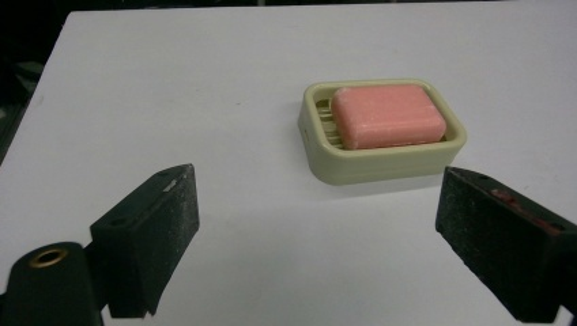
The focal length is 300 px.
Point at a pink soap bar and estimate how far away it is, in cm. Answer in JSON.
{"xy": [387, 116], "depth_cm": 21.7}
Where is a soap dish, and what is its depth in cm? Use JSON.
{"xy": [342, 166], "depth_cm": 21.3}
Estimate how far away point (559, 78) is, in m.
0.352
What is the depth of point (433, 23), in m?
0.410
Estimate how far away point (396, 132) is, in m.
0.214
